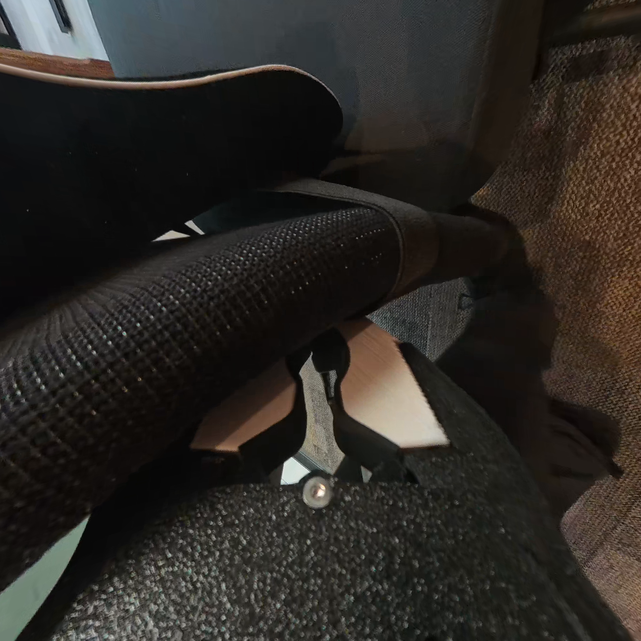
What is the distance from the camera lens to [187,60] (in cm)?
23.6

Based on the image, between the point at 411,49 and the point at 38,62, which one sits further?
the point at 38,62

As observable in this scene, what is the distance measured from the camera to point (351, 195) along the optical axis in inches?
4.48

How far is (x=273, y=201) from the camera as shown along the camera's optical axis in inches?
5.31

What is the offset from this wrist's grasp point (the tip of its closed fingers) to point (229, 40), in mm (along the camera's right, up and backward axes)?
(-69, 198, -51)

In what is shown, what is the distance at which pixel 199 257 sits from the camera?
0.246 feet

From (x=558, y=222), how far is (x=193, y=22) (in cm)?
61.5

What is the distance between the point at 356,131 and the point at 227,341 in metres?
0.182

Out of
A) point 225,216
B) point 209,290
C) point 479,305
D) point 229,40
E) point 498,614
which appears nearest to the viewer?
point 498,614

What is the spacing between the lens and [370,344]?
0.319ft

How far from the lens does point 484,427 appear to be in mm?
68

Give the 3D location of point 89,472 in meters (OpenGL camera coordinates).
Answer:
(-0.042, -0.028, -0.049)

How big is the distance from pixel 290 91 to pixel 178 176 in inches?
2.90

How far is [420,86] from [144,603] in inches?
8.89

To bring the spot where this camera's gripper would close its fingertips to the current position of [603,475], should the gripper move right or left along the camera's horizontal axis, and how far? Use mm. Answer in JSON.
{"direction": "right", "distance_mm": 667}

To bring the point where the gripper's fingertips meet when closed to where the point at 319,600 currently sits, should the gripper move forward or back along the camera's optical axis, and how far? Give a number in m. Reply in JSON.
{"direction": "back", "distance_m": 0.113}

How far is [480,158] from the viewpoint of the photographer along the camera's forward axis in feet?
0.562

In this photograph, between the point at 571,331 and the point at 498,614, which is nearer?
the point at 498,614

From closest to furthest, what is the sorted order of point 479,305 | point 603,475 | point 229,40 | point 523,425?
point 229,40 → point 523,425 → point 479,305 → point 603,475

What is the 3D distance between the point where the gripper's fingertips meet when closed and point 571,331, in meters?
0.657

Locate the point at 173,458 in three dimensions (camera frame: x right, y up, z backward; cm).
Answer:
(-3.3, -3.1, -6.1)

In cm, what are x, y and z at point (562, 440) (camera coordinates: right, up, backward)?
(27.8, -13.8, -30.9)

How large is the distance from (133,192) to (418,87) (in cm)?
16.3

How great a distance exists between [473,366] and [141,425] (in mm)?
326

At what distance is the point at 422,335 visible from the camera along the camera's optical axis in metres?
0.793

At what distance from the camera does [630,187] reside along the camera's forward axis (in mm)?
427

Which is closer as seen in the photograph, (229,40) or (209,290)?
(209,290)
